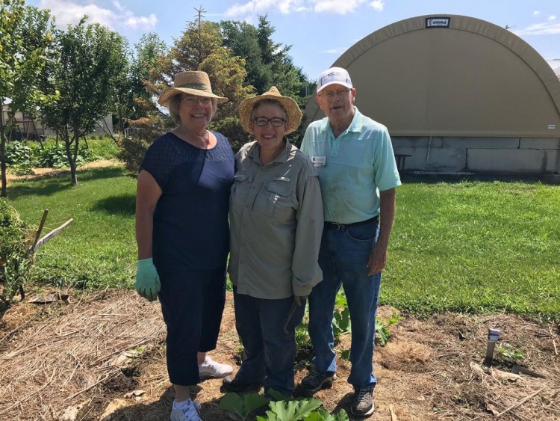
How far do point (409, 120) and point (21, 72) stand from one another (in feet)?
33.1

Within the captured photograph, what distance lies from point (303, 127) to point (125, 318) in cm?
1094

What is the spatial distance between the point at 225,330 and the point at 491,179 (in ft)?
34.6

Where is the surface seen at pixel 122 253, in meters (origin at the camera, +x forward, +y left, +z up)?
(5.99, 2.16, -0.59)

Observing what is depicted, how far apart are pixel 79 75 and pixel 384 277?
11.3 metres

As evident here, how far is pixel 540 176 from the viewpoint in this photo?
40.1 ft

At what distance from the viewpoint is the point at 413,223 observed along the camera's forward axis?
7453mm

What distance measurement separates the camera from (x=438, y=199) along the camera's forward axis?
944 cm

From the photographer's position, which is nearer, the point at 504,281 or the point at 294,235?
the point at 294,235

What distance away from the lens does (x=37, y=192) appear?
1173cm

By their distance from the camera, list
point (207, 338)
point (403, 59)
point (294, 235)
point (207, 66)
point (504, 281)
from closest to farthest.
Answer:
1. point (294, 235)
2. point (207, 338)
3. point (504, 281)
4. point (207, 66)
5. point (403, 59)

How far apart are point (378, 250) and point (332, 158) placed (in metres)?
0.61

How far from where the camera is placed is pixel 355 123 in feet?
8.46

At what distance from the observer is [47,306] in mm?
4309

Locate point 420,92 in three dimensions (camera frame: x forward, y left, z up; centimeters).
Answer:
(1283, -411, 346)

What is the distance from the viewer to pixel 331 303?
2926mm

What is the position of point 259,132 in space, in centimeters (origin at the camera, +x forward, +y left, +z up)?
(252, 12, 45)

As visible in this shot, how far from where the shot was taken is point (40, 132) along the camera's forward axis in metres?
28.4

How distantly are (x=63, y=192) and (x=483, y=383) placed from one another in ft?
36.9

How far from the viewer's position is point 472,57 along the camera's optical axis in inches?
485

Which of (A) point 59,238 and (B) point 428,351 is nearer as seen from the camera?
(B) point 428,351

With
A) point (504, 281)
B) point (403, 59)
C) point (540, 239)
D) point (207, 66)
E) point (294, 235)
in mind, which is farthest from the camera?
point (403, 59)
